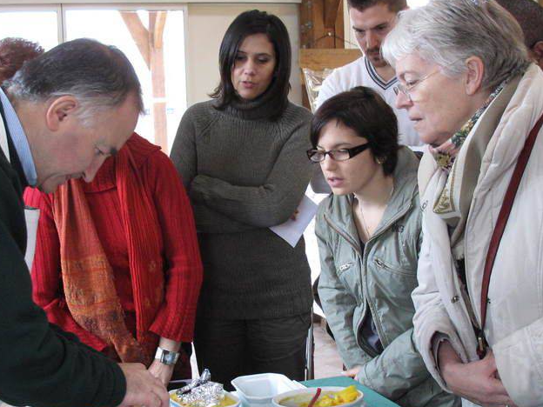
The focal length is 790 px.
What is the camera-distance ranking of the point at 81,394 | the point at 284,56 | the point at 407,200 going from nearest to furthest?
the point at 81,394 → the point at 407,200 → the point at 284,56

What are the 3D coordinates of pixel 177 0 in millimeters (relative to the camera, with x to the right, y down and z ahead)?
(-769, -1651, 6312)

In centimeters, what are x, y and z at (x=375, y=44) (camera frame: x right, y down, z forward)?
(34, -52, 260)

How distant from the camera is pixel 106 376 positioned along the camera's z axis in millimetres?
1349

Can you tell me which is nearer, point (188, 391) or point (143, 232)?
point (188, 391)

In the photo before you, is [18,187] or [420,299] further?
[420,299]

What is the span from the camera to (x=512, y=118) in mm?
1424

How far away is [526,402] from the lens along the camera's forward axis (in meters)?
1.43

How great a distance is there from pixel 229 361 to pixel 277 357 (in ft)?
0.47

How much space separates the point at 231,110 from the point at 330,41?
4.61m

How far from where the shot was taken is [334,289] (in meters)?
2.04

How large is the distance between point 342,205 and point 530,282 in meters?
0.68

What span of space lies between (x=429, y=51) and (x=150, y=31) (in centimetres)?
530

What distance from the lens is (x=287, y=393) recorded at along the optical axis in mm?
1549

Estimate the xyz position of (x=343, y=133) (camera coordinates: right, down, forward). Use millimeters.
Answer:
(179, -176, 1986)

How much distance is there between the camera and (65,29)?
6.16 metres

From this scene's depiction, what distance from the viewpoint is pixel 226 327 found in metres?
2.32

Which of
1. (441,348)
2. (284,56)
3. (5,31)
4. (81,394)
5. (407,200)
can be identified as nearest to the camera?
(81,394)

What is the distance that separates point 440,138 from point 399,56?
0.18 meters

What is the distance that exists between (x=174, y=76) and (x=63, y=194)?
477 centimetres

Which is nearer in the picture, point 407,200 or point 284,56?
point 407,200

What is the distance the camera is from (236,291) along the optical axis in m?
2.29

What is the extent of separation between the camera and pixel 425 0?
1.65m
